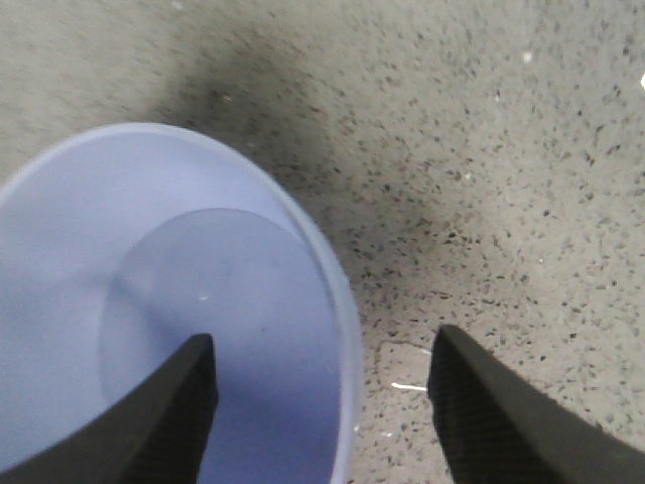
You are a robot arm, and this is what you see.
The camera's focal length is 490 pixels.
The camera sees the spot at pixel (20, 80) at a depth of 28 cm.
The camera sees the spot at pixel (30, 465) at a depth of 7 cm.
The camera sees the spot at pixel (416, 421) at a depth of 19 cm.
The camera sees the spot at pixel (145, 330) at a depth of 22 cm.
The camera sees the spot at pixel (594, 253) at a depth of 17 cm.
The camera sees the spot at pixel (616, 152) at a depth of 17 cm.
